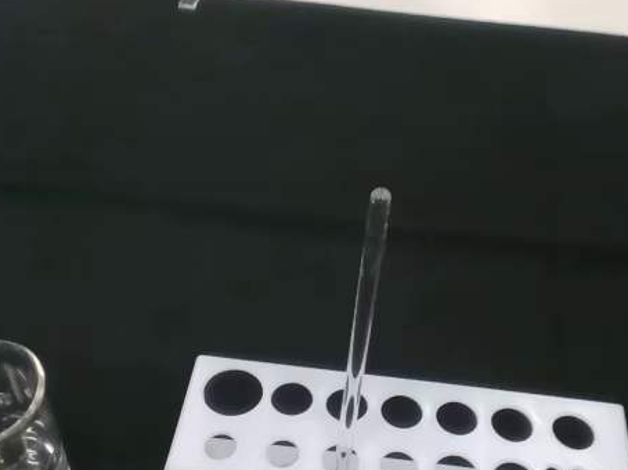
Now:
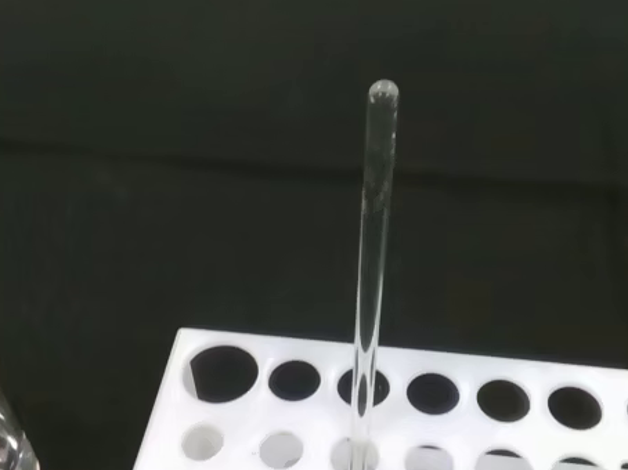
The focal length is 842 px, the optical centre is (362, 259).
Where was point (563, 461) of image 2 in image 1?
[502, 466]
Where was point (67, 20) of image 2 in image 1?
[80, 80]
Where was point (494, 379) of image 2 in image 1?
[450, 401]
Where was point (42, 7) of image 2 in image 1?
[57, 67]
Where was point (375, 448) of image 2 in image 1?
[356, 453]
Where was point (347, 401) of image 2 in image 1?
[336, 416]
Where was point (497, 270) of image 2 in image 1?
[453, 312]
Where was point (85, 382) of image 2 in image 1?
[105, 399]
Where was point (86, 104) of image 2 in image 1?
[99, 157]
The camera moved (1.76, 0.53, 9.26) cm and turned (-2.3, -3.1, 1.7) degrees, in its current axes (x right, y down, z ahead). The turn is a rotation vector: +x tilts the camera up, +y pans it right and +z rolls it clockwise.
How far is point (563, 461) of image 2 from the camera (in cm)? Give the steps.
Same point in image 1: (502, 466)
Lens distortion: small
With the camera's turn undone = (502, 466) rotated by (2.3, 3.1, -1.7) degrees = (553, 428)
Disparity in y = 428 − 461 = -33 px
Pixels from centre = 428 − 259 = 169 px
Depth = (focal length × move down − pixels from centre × move ahead) ÷ disparity = (842 × 0.53 − 169 × 9.26) ÷ (-33) = (446.26 − 1564.94) ÷ (-33) = -1118.68 ÷ (-33) = 33.9 cm
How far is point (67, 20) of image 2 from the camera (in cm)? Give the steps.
Same point in image 1: (80, 80)
Lens distortion: small
With the camera's turn undone = (80, 80) rotated by (2.3, 3.1, -1.7) degrees = (122, 55)
Disparity in x = 122 − 67 = 55 px
Pixels from centre = 122 − 362 = -240 px
Depth = (focal length × move right − pixels from centre × move ahead) ÷ disparity = (842 × 1.76 − (-240) × 9.26) ÷ 55 = (1481.92 − (-2222.4)) ÷ 55 = 3704.32 ÷ 55 = 67.4 cm
